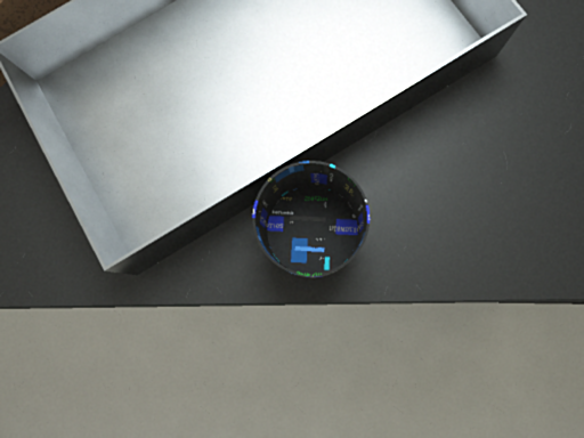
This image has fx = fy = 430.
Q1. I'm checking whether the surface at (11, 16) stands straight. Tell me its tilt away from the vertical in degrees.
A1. 0 deg

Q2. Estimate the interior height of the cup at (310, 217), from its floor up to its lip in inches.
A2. 2 inches

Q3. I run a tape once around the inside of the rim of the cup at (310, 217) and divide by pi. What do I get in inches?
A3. 3 inches

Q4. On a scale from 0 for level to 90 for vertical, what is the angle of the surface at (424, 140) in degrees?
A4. 0 deg

